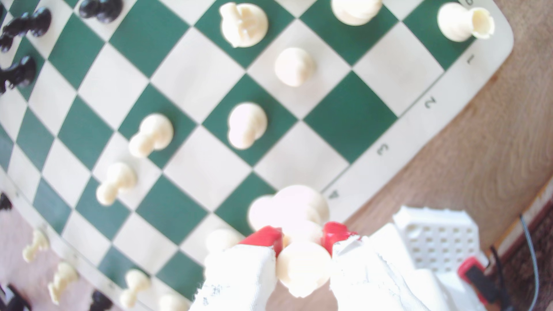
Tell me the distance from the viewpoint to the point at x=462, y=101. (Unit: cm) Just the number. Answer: 17.7
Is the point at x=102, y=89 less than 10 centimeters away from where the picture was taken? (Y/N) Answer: N
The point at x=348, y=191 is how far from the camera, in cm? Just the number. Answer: 19.7
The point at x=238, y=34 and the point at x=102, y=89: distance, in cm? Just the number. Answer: 9.7
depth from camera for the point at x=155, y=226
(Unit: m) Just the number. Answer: 0.206
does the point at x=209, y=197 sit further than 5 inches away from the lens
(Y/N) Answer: Y
